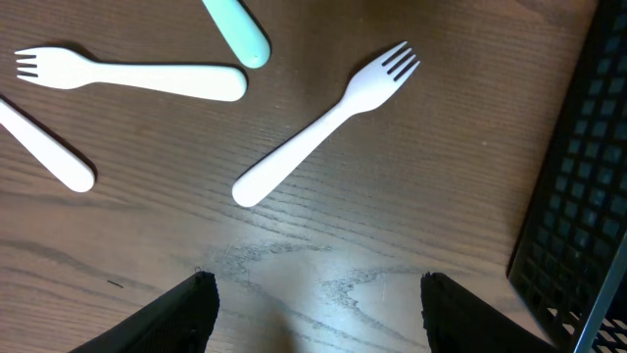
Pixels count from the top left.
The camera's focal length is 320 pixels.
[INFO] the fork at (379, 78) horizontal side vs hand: right
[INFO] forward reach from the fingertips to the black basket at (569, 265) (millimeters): 71
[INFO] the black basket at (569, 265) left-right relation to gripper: right
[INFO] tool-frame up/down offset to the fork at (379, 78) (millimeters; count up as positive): +39
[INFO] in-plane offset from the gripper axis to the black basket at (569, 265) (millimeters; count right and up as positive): (+148, -54)
